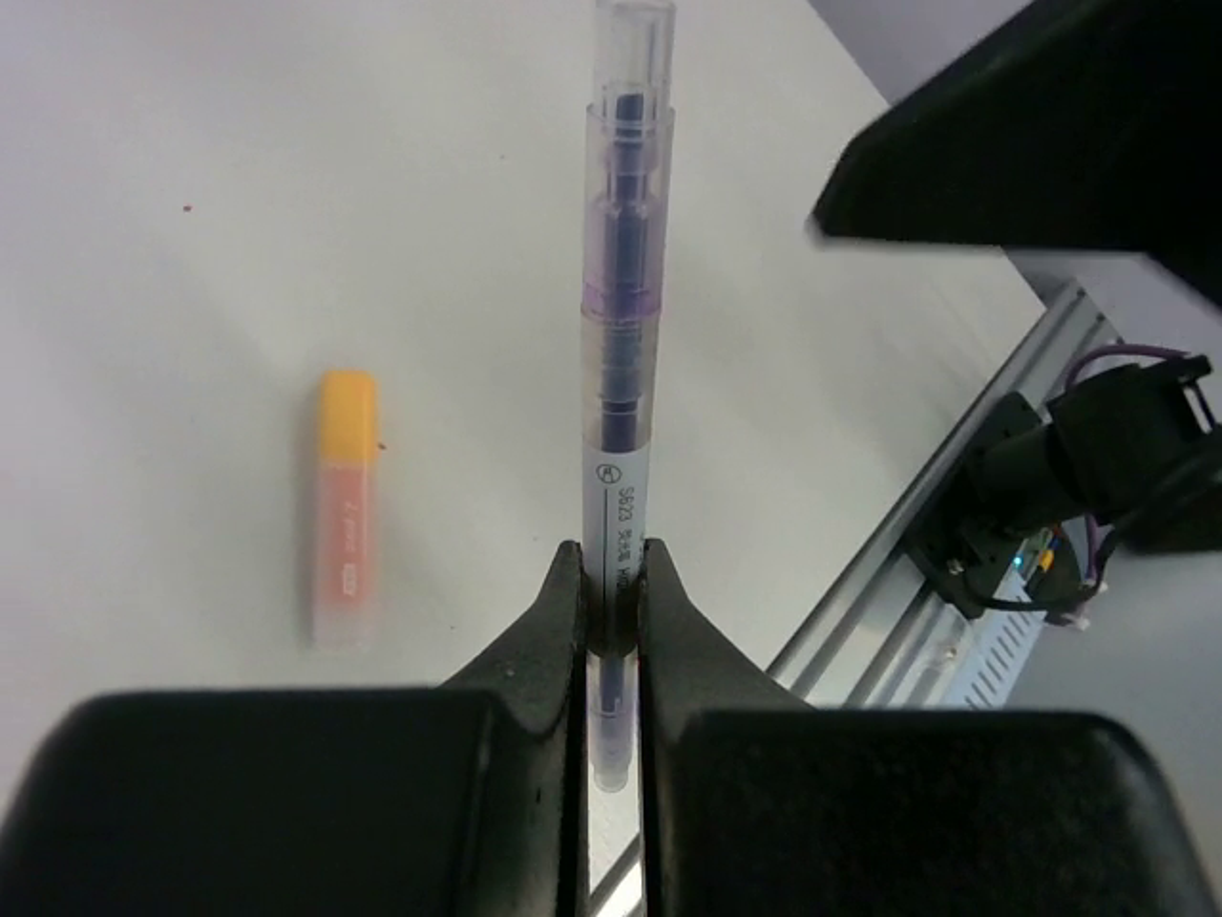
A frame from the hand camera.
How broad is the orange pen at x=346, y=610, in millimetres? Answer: 22 millimetres.
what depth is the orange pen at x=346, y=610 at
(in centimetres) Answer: 29.5 centimetres.
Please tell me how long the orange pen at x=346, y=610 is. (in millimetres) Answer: 114 millimetres.
